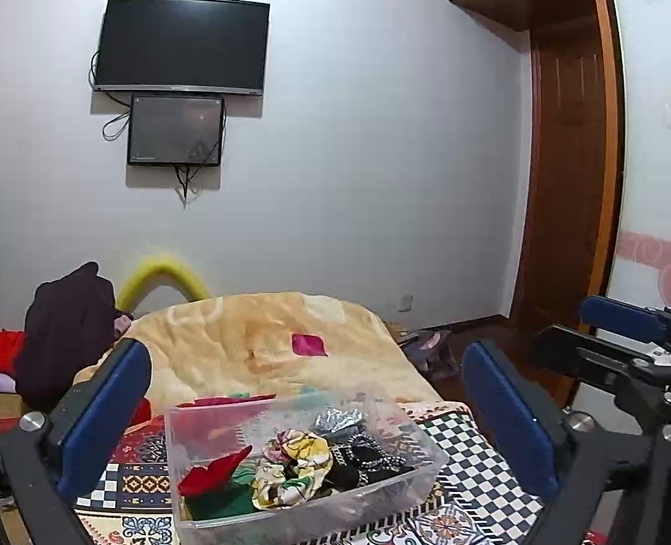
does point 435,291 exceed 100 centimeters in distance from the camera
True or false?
True

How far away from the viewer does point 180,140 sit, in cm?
135.9 centimeters or so.

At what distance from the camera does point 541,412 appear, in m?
I'd estimate 0.083 meters.

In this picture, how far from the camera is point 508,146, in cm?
Approximately 216.2 centimeters.

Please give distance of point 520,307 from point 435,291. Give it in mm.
About 683 millimeters apart.

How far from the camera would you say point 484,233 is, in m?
Maybe 2.240 meters.

